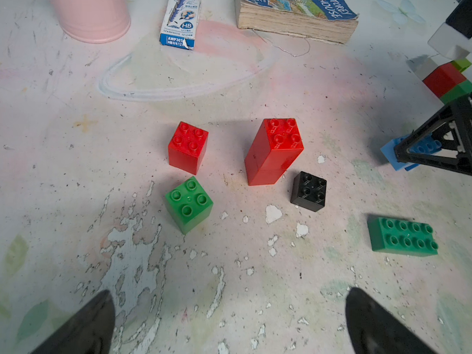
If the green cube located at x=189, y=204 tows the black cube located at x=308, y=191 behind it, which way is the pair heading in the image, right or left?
left
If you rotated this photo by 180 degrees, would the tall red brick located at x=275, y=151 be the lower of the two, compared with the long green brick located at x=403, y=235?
yes
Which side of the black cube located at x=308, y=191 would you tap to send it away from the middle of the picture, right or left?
left
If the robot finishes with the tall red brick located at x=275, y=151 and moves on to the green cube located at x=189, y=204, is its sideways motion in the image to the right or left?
left
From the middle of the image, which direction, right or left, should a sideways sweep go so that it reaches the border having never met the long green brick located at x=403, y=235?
left
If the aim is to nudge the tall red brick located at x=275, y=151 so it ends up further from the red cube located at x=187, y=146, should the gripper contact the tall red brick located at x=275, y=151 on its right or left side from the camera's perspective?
left
